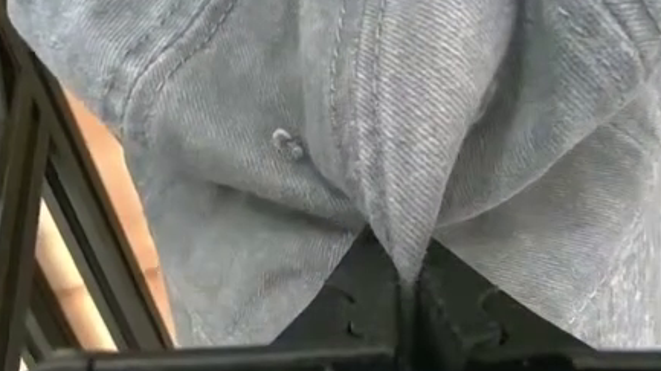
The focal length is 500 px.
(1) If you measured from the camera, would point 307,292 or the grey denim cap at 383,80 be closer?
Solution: the grey denim cap at 383,80
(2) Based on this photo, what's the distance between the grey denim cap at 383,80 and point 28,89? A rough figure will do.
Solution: 23 centimeters
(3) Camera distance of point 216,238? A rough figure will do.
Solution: 13 centimeters
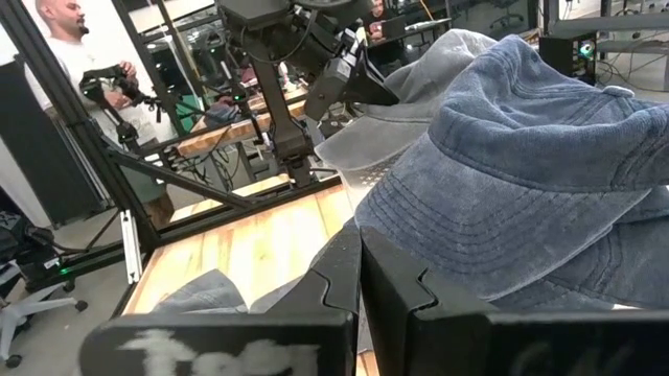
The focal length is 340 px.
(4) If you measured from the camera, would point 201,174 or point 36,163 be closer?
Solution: point 201,174
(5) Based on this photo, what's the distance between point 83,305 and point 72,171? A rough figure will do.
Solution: 165 centimeters
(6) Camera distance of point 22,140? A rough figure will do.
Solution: 318 centimeters
